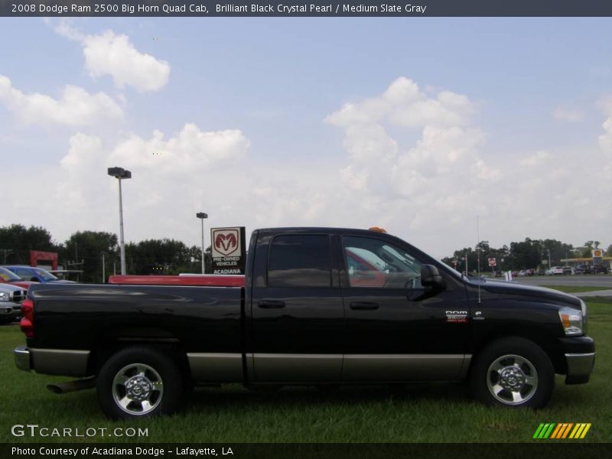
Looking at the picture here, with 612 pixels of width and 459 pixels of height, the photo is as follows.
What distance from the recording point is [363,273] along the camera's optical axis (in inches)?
230

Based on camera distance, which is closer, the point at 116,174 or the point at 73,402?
the point at 73,402

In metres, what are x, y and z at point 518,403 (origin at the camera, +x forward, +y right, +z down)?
(5.61, 1.94, 1.59)

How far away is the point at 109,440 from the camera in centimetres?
491

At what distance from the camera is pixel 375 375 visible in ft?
18.5

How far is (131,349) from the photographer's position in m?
5.59

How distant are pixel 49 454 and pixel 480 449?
3234mm

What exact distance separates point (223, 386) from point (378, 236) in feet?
9.03

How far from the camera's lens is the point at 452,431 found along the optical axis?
5.00 m

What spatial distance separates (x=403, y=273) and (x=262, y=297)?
138 cm

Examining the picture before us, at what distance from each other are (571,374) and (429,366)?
133cm

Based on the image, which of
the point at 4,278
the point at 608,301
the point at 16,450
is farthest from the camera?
the point at 608,301

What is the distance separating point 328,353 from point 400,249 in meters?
1.23

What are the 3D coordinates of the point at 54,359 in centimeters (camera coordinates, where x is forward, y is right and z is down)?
(559, -229, 119)

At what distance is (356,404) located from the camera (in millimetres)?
6062

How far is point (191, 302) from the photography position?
221 inches

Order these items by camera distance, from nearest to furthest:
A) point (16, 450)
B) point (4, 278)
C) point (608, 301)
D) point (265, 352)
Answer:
point (16, 450), point (265, 352), point (4, 278), point (608, 301)

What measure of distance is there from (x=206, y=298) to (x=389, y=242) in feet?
5.98

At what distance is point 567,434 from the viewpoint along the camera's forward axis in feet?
16.5

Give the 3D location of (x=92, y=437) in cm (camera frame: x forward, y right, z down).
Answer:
(500, -174, 170)

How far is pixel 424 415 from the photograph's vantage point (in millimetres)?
5520

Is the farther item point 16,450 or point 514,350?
point 514,350
